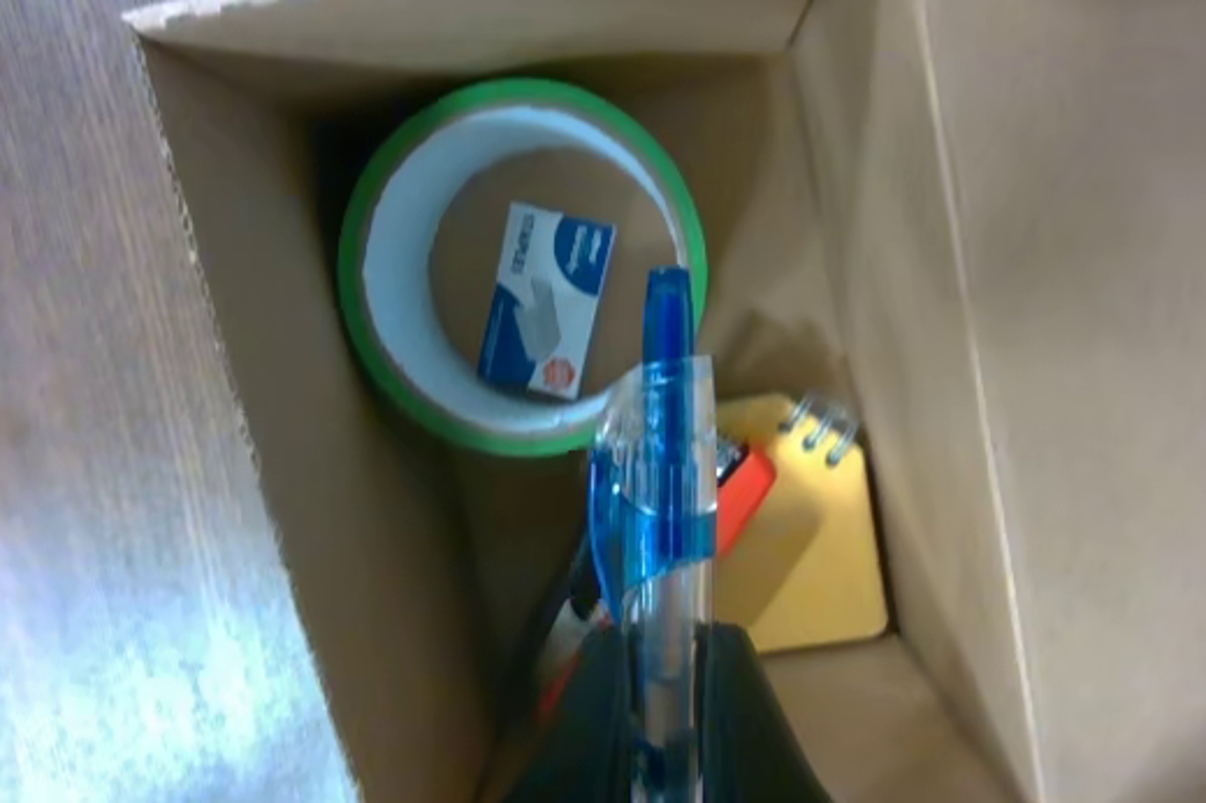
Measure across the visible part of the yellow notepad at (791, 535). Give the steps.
Real size ≈ 7.9 cm
Opposite edges: (774, 395), (806, 646)
Size in pixels = √((806 − 774)² + (646 − 395)²) = 253 px
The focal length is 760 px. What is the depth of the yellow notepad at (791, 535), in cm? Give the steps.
Distance = focal length × real size / size in pixels = 760 × 7.9 / 253 = 23.7 cm
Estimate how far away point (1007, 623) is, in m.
0.145
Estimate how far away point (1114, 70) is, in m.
0.128
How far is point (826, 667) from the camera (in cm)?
22.6
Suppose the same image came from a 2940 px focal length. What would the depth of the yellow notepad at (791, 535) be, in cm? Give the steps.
Distance = focal length × real size / size in pixels = 2940 × 7.9 / 253 = 91.8 cm
